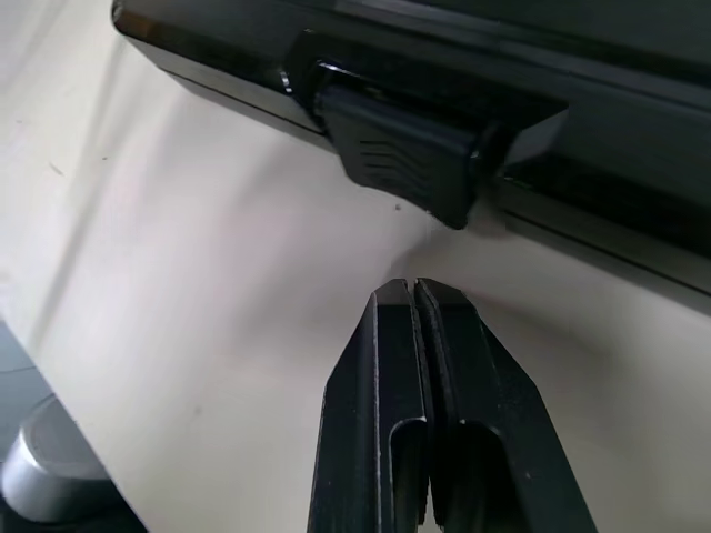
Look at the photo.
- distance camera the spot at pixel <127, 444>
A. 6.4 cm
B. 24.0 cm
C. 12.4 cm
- C
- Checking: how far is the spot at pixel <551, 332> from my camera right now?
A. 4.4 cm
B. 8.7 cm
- B
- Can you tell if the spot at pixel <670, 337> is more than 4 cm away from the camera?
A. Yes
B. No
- A
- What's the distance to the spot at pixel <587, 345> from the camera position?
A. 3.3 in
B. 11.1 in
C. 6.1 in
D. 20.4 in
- A
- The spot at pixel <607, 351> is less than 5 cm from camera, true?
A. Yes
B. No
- B
